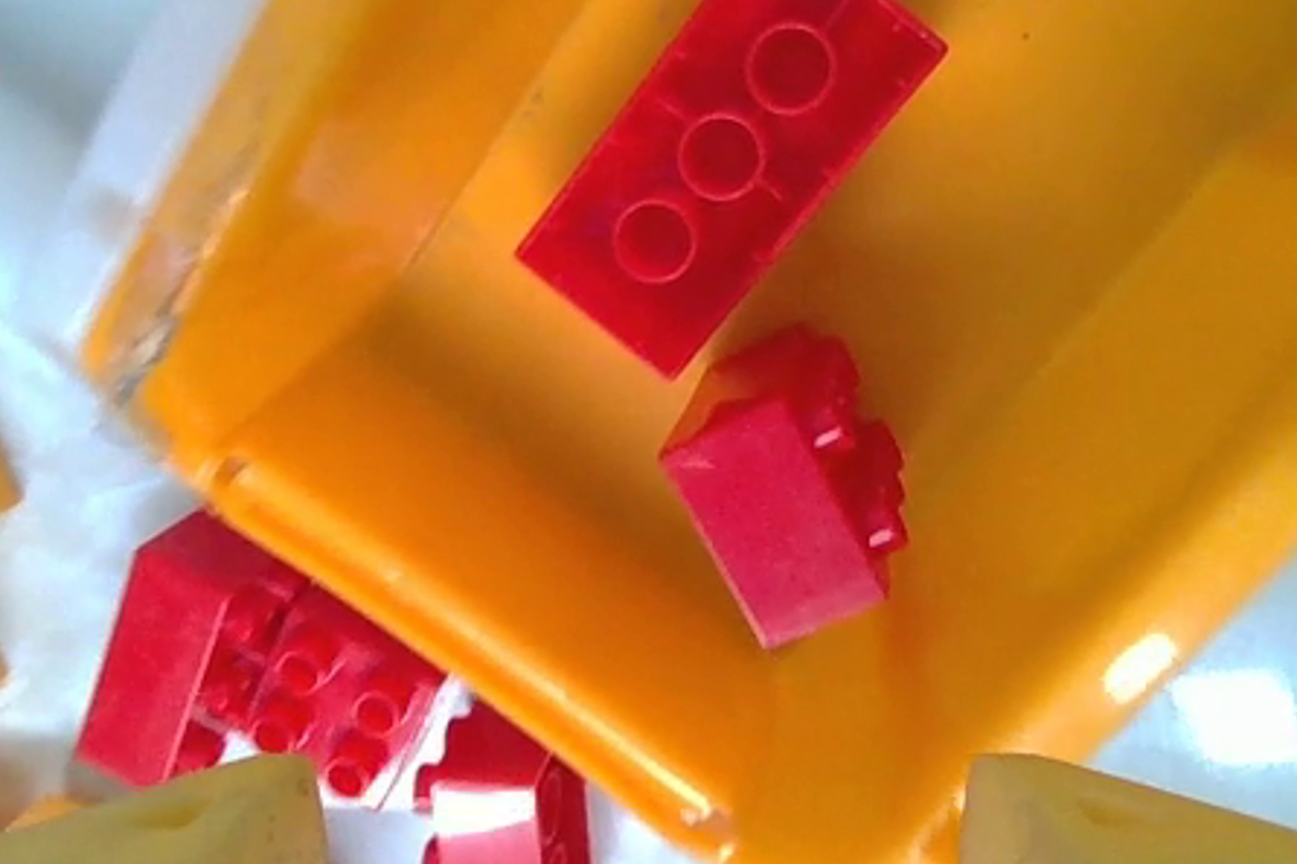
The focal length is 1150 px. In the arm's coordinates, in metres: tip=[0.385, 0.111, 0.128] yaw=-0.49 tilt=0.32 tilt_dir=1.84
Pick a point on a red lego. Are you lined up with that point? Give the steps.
Red lego: pixel (798, 59)
Where the gripper would land: (745, 536)
Error right in the image: about 0.003 m
Error up in the image: about 0.064 m
Image right, in the arm's axes = (cos(yaw), sin(yaw)) = (cos(-0.49), sin(-0.49)) = (0.882, -0.471)
Image up, in the arm's axes = (-sin(yaw), cos(yaw)) = (0.471, 0.882)
Move = error right * image right + error up * image up = 0.003 * (0.882, -0.471) + 0.064 * (0.471, 0.882) = (0.033, 0.055) m
New position = tip + move = (0.385, 0.111) + (0.033, 0.055) = (0.418, 0.166) m
Length of the move = sqrt(0.033^2 + 0.055^2) = 0.064 m
Lined up (within 0.02 m)? 0.064 >= 0.02, so no
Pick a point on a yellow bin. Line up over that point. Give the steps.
Yellow bin: pixel (1211, 208)
Where the gripper would land: (745, 536)
Error right in the image: about 0.065 m
Error up in the image: about 0.042 m
Image right, in the arm's axes = (cos(yaw), sin(yaw)) = (cos(-0.49), sin(-0.49)) = (0.882, -0.471)
Image up, in the arm's axes = (-sin(yaw), cos(yaw)) = (0.471, 0.882)
Move = error right * image right + error up * image up = 0.065 * (0.882, -0.471) + 0.042 * (0.471, 0.882) = (0.077, 0.006) m
New position = tip + move = (0.385, 0.111) + (0.077, 0.006) = (0.462, 0.117) m
Length of the move = sqrt(0.077^2 + 0.006^2) = 0.077 m
Lined up before moving (within 0.02 m)? 0.077 >= 0.02, so no
